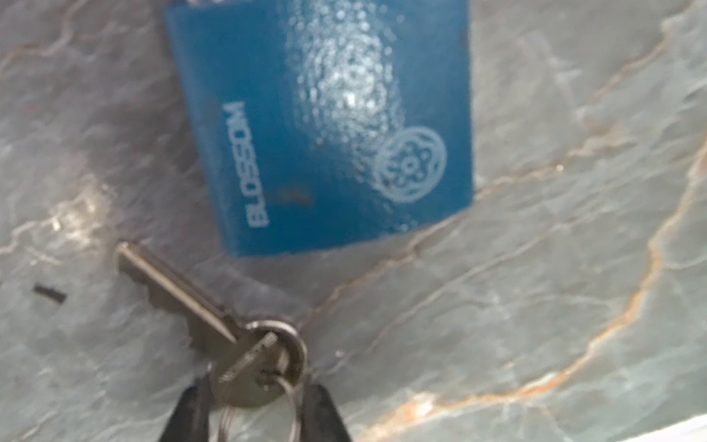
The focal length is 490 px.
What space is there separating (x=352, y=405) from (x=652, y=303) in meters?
0.060

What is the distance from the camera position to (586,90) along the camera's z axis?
0.083 meters

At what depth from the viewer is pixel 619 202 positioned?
96 millimetres

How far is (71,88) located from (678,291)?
4.51 inches

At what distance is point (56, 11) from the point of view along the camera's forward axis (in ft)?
0.192

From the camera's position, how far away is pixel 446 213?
0.240ft

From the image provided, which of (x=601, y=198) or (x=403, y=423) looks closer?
(x=601, y=198)

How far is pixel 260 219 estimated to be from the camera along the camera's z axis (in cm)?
6.8

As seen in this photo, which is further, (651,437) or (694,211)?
(651,437)

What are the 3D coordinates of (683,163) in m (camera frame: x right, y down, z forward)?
(0.054, -0.010, 0.095)

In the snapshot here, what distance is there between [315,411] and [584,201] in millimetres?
57

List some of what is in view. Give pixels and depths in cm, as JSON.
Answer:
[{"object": "blue padlock", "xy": [329, 101], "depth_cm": 6.0}]

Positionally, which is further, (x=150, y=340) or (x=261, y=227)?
(x=150, y=340)

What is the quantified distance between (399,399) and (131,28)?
8.6 cm

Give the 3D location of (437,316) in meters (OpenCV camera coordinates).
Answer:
(0.014, 0.016, 0.102)

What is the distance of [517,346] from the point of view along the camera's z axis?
0.110 meters

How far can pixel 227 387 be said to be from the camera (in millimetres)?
100

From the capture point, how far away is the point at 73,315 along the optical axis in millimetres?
86
